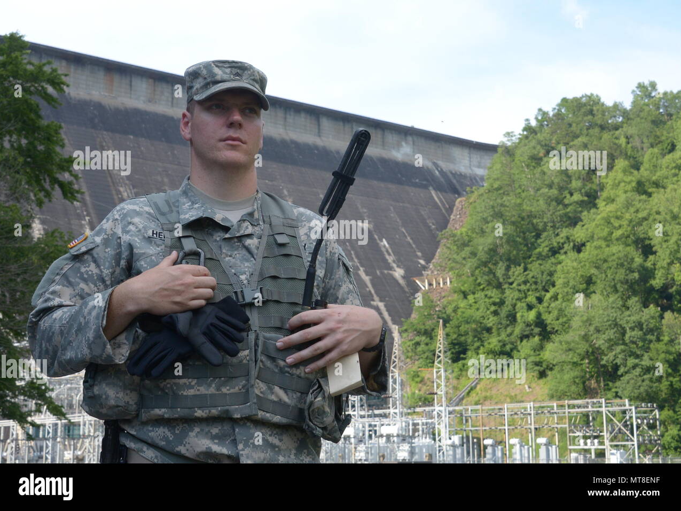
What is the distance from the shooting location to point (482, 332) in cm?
4476

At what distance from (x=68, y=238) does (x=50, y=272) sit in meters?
21.4

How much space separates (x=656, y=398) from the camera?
113ft

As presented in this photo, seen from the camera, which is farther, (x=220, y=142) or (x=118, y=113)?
(x=118, y=113)

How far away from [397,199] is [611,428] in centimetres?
2728

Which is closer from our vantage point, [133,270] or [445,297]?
[133,270]

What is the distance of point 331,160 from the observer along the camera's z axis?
2267 inches

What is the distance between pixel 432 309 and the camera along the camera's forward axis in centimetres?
4607

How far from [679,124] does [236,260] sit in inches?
1698

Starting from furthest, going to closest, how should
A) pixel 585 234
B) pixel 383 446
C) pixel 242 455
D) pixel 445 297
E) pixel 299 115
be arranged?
pixel 299 115 > pixel 445 297 > pixel 585 234 > pixel 383 446 > pixel 242 455

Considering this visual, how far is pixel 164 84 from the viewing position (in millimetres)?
53611

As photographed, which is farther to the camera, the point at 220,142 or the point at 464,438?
the point at 464,438

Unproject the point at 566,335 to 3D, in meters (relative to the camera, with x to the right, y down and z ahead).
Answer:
(8.98, 3.17, 37.17)

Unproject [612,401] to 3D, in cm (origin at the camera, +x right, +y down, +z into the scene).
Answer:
(850, 456, 2925)

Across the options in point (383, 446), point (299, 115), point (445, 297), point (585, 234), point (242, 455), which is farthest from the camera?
point (299, 115)

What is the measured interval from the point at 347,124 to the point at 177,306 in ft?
194

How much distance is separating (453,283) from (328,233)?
45185 millimetres

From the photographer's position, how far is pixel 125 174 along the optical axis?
45423mm

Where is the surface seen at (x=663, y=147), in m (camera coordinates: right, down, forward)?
(14.84, -4.97, 43.05)

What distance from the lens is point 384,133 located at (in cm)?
6307

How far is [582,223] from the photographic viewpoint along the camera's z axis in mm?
42328

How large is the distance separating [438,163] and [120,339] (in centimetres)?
6328

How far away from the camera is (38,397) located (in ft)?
56.1
